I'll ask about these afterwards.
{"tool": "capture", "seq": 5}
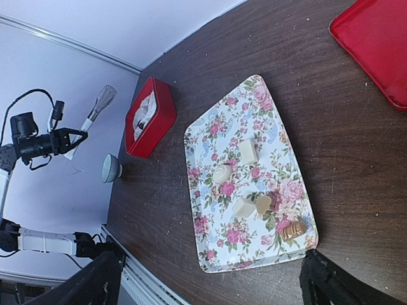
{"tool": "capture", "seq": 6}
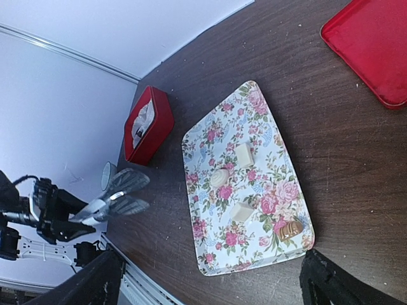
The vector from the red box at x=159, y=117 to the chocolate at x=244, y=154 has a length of 28.5cm.
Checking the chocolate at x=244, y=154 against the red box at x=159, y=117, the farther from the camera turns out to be the red box.
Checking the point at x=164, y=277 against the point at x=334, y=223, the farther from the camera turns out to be the point at x=164, y=277.
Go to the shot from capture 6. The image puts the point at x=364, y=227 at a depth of 18.6cm.
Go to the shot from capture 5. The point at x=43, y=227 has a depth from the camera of 65.1cm.
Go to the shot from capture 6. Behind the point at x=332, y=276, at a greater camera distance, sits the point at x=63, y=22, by 53.1cm.
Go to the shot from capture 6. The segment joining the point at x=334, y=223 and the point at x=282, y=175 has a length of 10.0cm.
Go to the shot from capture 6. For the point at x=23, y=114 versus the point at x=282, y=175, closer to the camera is the point at x=282, y=175.
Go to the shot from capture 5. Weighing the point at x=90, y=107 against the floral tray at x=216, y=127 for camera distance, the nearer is the floral tray at x=216, y=127.
